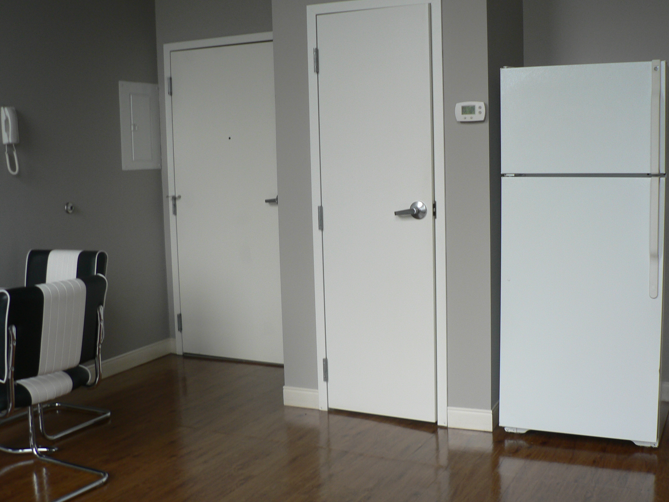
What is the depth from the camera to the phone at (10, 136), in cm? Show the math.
Edge pixels: (7, 106), (13, 175)
Physical size across the view ≈ 35.7 cm
Size in the image = √((13 - 7)² + (175 - 106)²) = 69 px
Focal length ≈ 790 px
Depth = focal length × physical size / size in the image = 790 × 35.7 / 69 = 408.7 cm
